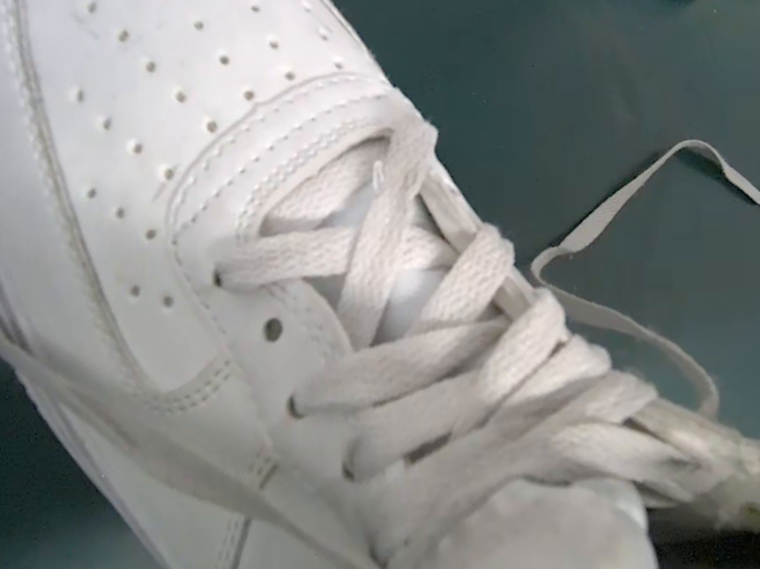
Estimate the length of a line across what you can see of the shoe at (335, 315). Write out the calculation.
Actual size ≈ 8.3 cm
Edge pixels: (134, 529), (457, 186)
Apparent size = √((457 − 134)² + (529 − 186)²) = 471 px
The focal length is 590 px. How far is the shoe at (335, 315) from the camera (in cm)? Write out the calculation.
Depth = focal length × actual size / apparent size = 590 × 8.3 / 471 = 10.4 cm
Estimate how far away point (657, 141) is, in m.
0.278
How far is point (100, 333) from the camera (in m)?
0.104
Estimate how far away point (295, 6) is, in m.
0.125
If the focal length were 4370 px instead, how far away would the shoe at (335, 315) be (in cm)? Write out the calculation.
Depth = focal length × actual size / apparent size = 4370 × 8.3 / 471 = 77.0 cm
